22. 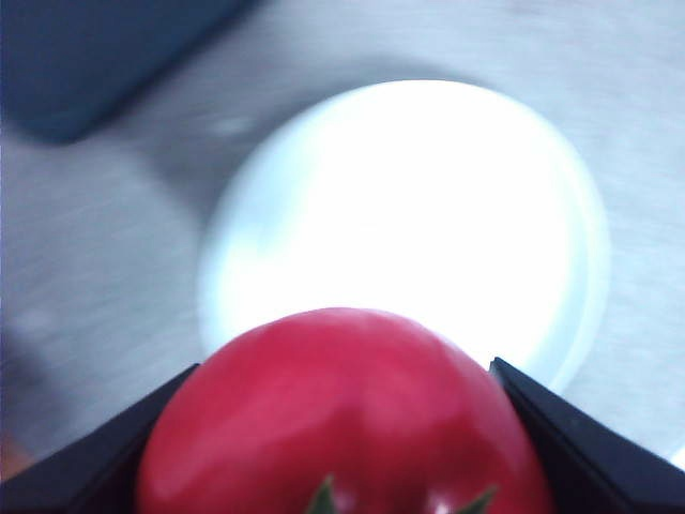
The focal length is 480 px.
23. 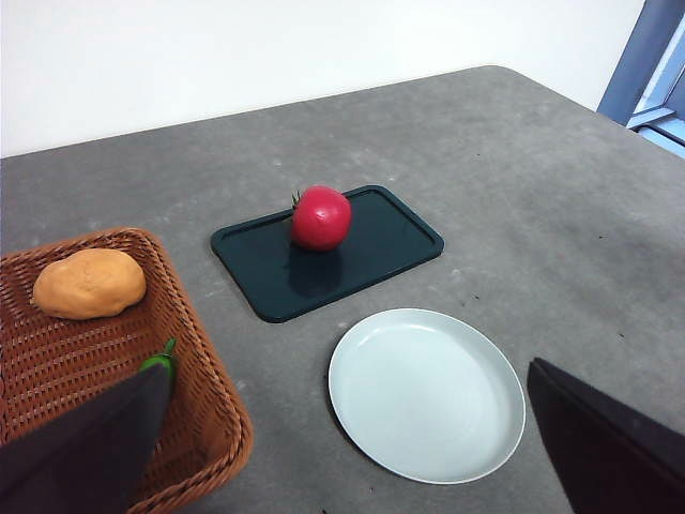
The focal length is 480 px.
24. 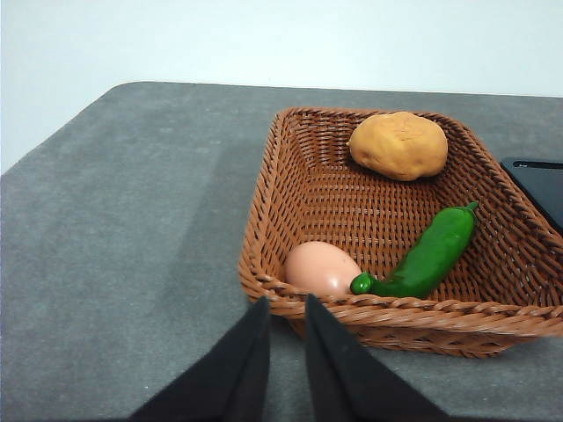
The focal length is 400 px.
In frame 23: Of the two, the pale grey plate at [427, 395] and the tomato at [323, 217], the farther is the tomato.
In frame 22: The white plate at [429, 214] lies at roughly 23.8 cm from the camera.
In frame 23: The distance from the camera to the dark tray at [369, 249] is 62.0 cm.
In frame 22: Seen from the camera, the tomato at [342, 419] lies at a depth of 6.8 cm.
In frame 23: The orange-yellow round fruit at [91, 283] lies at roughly 44.1 cm from the camera.
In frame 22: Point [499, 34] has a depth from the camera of 23.3 cm.
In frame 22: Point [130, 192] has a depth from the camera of 22.6 cm.
